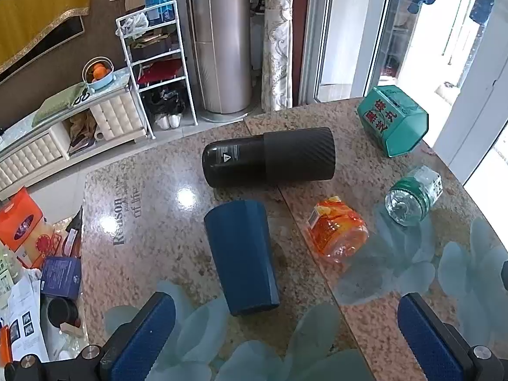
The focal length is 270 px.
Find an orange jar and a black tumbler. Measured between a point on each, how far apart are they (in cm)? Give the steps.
Orange jar: at (336, 230), depth ≈ 28.4 cm
Black tumbler: at (269, 158), depth ≈ 33.3 cm
Offset across the image ≈ 11.7 cm
Depth offset = 33.3 - 28.4 = 4.9 cm
Total distance = √(offset across the image² + depth offset²) = √(11.7² + 4.9²) = 12.7 cm
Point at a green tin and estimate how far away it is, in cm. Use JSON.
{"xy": [392, 121], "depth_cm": 37.9}
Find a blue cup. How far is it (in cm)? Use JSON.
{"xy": [240, 257], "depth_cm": 26.4}
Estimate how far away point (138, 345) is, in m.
0.073
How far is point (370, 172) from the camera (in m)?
0.418
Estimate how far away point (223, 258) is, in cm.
26.4
